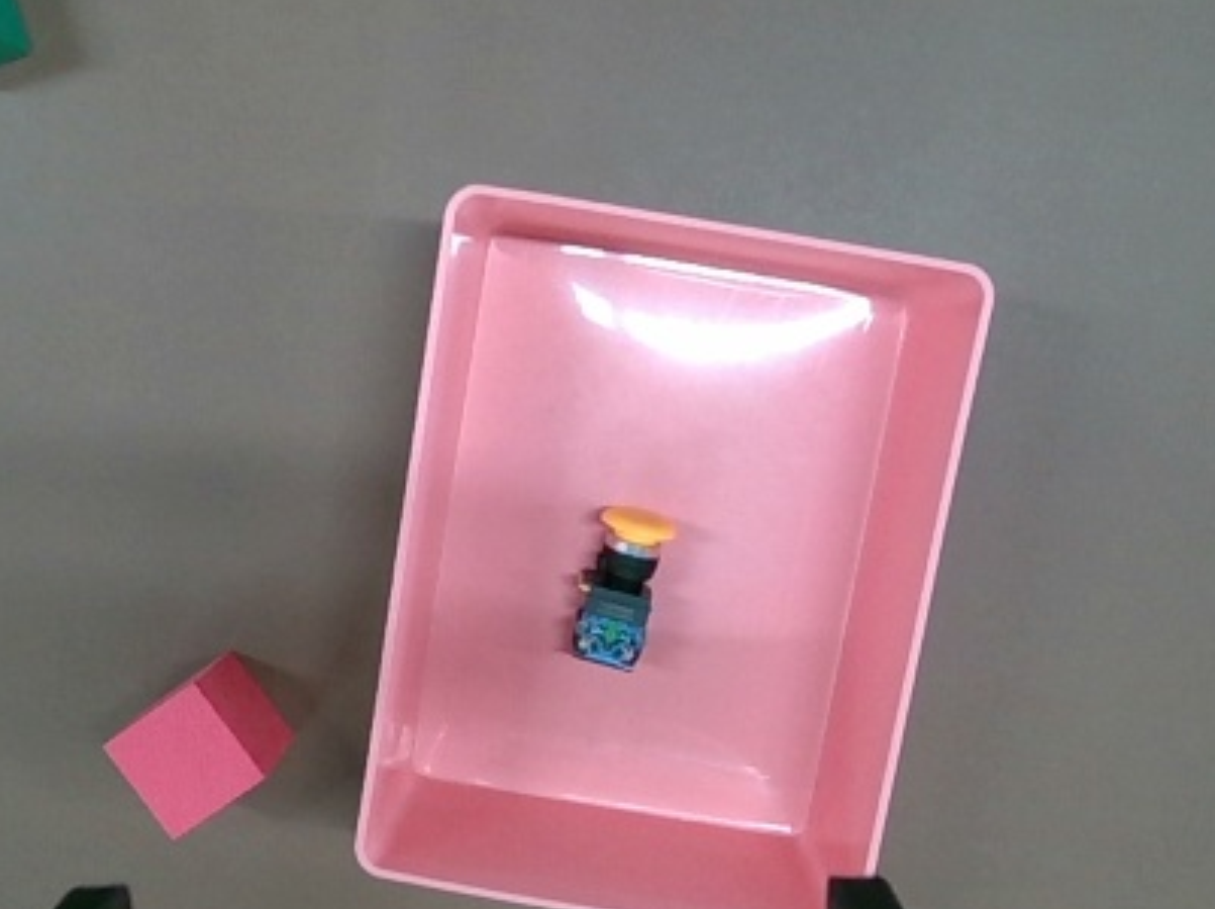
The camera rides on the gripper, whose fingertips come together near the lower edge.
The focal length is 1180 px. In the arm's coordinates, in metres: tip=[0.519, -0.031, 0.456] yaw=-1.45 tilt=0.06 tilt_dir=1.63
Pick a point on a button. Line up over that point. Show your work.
Button: pixel (622, 583)
Spot straight below the gripper: (578, 489)
Error right in the image ~ 0.023 m
Error up in the image ~ -0.044 m
Image right, in the arm's axes = (cos(yaw), sin(yaw)) = (cos(-1.45), sin(-1.45)) = (0.121, -0.993)
Image up, in the arm's axes = (-sin(yaw), cos(yaw)) = (0.993, 0.121)
Move = error right * image right + error up * image up = 0.023 * (0.121, -0.993) + (-0.044) * (0.993, 0.121) = (-0.041, -0.028) m
Target = tip + move = (0.519, -0.031) + (-0.041, -0.028) = (0.478, -0.059) m
Distance to move = sqrt((-0.041)**2 + (-0.028)**2) = 0.050 m
Lined up before moving (within 0.02 m)? 0.050 >= 0.02, so no
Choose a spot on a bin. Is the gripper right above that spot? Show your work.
Bin: pixel (407, 625)
Spot straight below the gripper: (578, 489)
Error right in the image ~ -0.082 m
Error up in the image ~ -0.058 m
Image right, in the arm's axes = (cos(yaw), sin(yaw)) = (cos(-1.45), sin(-1.45)) = (0.121, -0.993)
Image up, in the arm's axes = (-sin(yaw), cos(yaw)) = (0.993, 0.121)
Move = error right * image right + error up * image up = -0.082 * (0.121, -0.993) + (-0.058) * (0.993, 0.121) = (-0.068, 0.074) m
Target = tip + move = (0.519, -0.031) + (-0.068, 0.074) = (0.451, 0.043) m
Distance to move = sqrt((-0.068)**2 + 0.074**2) = 0.100 m
Lined up (within 0.02 m)? 0.100 >= 0.02, so no
